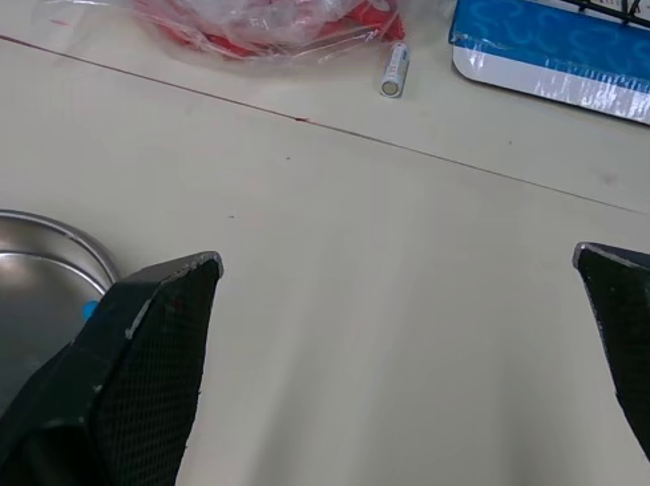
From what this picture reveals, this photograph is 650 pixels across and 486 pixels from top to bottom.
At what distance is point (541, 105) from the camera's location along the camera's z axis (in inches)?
13.51

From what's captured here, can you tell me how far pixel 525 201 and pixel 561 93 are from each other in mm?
106

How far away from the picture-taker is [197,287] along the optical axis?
0.299 ft

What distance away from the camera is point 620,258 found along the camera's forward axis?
0.280 ft

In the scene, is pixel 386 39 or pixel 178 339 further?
pixel 386 39

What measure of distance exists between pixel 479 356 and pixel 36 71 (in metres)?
0.29

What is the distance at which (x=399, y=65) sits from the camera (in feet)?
1.10

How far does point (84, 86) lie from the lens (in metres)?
0.30

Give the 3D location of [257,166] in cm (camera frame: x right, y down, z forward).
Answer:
(-3.5, -4.0, 27.2)

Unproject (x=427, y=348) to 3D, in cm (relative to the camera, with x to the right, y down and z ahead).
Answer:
(4.2, 4.3, 21.1)

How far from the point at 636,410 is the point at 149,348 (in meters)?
0.07

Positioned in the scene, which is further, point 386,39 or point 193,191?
point 386,39

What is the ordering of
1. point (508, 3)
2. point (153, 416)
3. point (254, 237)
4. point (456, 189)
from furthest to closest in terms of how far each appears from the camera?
point (508, 3) → point (456, 189) → point (254, 237) → point (153, 416)

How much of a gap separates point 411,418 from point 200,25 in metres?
0.24

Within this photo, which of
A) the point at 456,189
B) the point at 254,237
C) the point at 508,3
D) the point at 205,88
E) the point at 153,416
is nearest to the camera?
the point at 153,416

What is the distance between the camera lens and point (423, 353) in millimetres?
209

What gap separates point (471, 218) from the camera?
0.26 meters

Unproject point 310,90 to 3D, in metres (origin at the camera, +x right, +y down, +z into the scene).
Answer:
(-0.009, -0.095, 0.322)

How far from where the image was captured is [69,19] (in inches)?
13.64

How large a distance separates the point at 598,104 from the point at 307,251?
0.768 feet

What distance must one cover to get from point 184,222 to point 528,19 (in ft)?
0.88

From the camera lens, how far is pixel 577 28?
339 mm

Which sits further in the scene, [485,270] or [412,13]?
[412,13]
